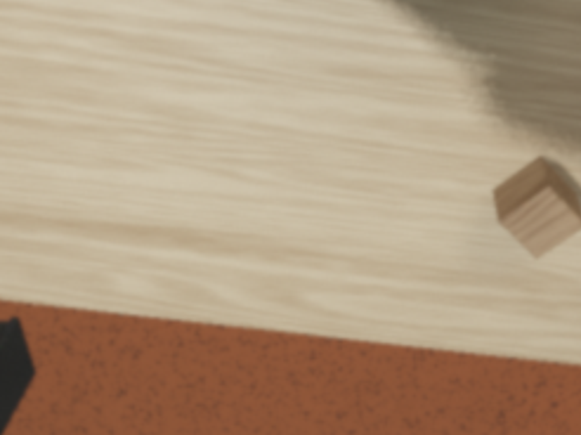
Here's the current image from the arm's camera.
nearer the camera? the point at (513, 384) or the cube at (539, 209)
the cube at (539, 209)

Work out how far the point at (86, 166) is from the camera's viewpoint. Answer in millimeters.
321 millimeters

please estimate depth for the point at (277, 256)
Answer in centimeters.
33.5 centimeters

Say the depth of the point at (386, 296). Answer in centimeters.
34.1 centimeters

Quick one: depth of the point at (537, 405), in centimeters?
147.6 centimeters

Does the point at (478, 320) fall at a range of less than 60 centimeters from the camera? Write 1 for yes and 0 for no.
1

